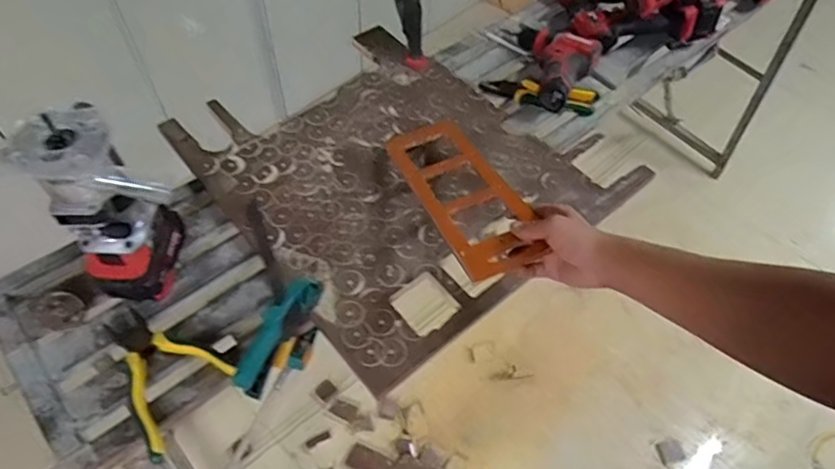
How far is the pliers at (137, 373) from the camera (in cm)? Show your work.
Edges: (129, 308), (159, 463)
Actual size parallel to the image plane ~ 18.0 cm
Size in pixels = sqrt((159 - 129)**2 + (463 - 308)**2) = 158 px
Focal length ~ 550 px
Distance from the camera = focal length * actual size / size in pixels = 550 * 18.0 / 158 = 62.7 cm
